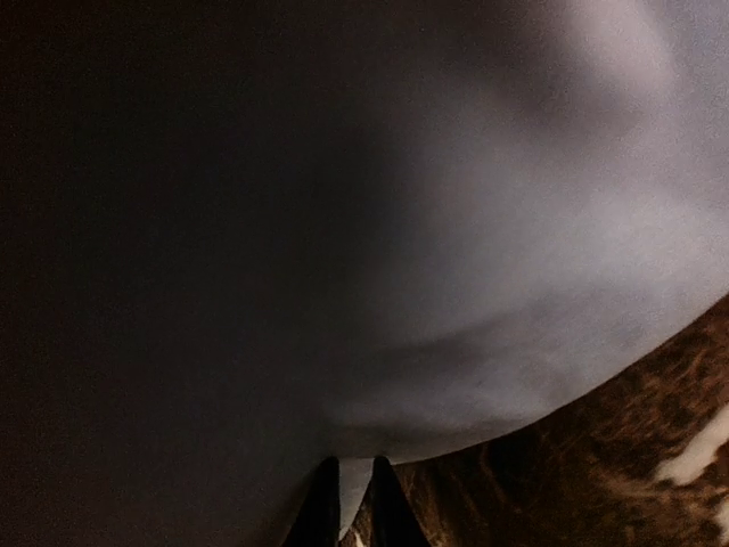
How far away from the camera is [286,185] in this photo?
7.8 centimetres

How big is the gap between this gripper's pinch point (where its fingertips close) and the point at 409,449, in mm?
16

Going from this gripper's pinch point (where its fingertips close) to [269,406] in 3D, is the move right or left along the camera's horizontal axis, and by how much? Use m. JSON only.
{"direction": "left", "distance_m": 0.022}

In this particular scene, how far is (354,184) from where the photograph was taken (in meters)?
0.076

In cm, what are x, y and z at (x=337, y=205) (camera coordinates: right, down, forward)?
(-0.3, -1.4, 7.9)

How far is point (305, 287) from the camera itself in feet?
0.284

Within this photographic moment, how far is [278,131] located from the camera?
2.88 inches

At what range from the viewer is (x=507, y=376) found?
8.6 cm

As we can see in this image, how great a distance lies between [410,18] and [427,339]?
0.067 m

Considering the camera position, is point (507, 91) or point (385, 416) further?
point (385, 416)

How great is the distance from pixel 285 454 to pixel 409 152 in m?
0.079

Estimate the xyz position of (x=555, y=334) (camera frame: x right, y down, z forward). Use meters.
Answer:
(0.046, 0.014, 0.080)

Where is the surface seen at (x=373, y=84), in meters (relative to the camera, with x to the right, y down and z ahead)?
(0.003, -0.035, 0.066)

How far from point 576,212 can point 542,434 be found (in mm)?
49

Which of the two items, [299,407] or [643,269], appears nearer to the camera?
[643,269]

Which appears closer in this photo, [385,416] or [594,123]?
[594,123]

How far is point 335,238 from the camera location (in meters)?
0.082

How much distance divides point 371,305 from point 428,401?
29 mm

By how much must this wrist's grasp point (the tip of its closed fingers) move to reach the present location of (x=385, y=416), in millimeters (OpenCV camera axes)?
(8, -16, 1)

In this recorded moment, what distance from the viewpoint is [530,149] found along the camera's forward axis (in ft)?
0.223

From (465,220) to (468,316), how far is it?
2.2 centimetres

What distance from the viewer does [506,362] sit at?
3.38 inches

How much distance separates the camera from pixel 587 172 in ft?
0.221
